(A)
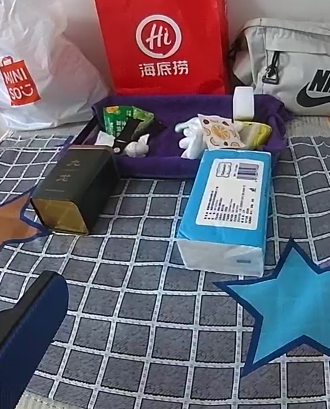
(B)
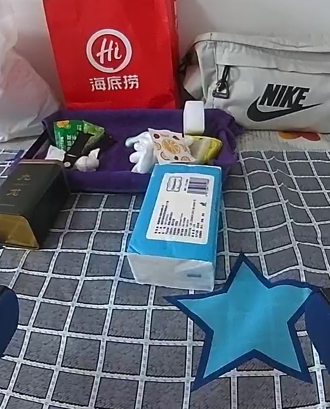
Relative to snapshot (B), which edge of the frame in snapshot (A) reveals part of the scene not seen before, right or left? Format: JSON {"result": "left"}
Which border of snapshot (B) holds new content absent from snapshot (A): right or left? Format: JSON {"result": "right"}
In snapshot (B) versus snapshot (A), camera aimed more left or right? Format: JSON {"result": "right"}
